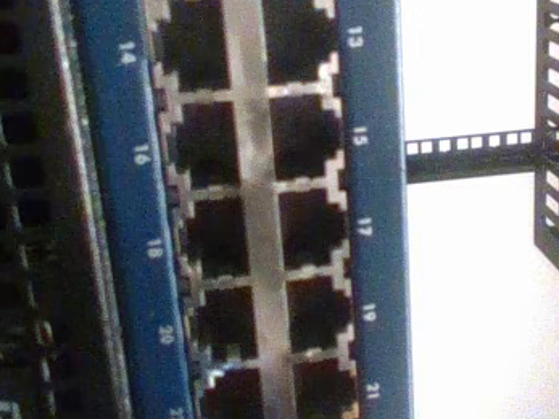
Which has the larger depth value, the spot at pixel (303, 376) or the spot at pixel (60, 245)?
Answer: the spot at pixel (303, 376)
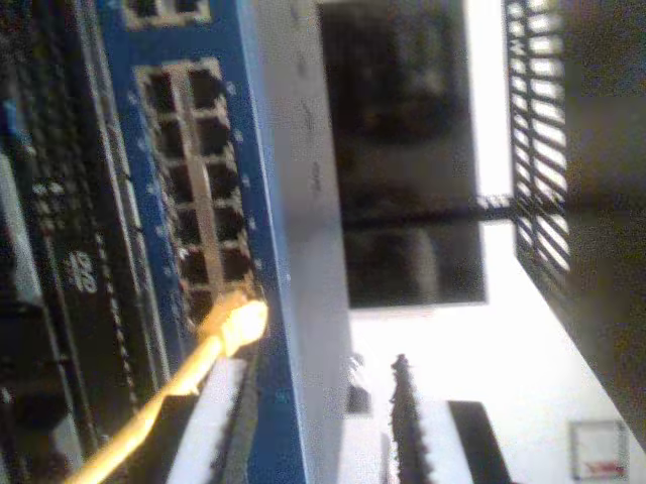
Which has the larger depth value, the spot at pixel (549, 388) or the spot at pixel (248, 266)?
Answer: the spot at pixel (549, 388)
